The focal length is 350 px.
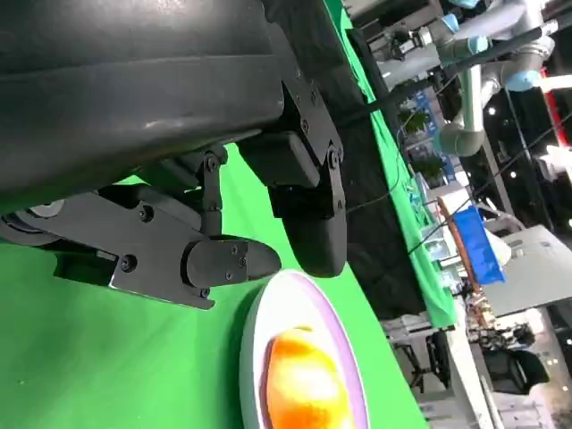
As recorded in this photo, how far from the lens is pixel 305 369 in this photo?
251 millimetres

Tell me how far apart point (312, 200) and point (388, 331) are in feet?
3.45

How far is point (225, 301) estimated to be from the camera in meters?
0.26

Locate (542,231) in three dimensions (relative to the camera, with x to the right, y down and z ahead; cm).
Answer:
(110.4, 6.7, 153.0)

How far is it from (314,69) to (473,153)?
1.00 m

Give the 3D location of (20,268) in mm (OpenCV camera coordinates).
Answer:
(-110, 22, 142)

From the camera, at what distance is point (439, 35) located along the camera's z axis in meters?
1.40

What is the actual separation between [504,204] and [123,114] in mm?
6393

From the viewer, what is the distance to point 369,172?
0.93 metres

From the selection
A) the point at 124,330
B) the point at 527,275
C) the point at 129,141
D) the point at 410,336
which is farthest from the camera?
the point at 527,275

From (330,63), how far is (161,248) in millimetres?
884

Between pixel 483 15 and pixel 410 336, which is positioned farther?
pixel 483 15

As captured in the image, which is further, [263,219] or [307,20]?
[307,20]

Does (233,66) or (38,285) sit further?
(38,285)

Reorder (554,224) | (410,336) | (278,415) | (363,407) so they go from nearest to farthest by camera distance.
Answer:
(278,415) < (363,407) < (410,336) < (554,224)

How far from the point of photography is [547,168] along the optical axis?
16.990ft

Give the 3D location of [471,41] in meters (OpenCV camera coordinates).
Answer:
(0.701, -0.680, 1.352)

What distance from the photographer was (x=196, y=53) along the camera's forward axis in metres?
0.07

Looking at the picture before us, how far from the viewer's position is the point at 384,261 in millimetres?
1011

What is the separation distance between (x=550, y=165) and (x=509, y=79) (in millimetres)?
4567

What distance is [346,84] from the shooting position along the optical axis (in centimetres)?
87.9

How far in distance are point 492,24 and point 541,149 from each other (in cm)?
471.7

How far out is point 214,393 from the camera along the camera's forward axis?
0.696ft
